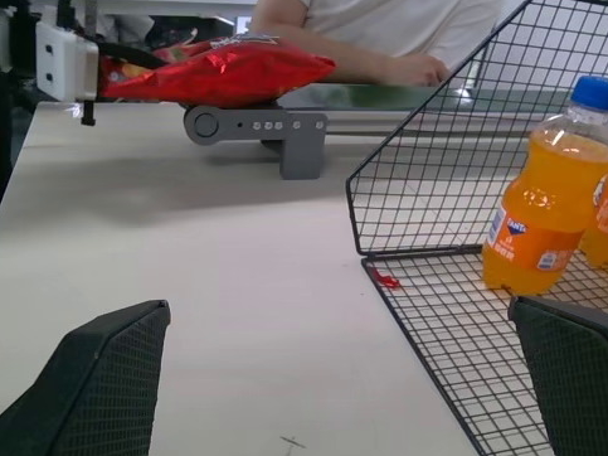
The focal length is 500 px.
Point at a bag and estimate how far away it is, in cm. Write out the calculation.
Location: (224, 74)
Edges: (215, 42), (221, 107)
Span in the image = sqrt((221 - 215)**2 + (107 - 42)**2) = 65 px
True span ~ 6.0 cm
Distance = focal length * true span / span in the image = 500 * 6.0 / 65 = 46.2 cm
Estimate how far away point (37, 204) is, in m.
0.426
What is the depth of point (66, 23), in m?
0.381
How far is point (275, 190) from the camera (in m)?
0.505
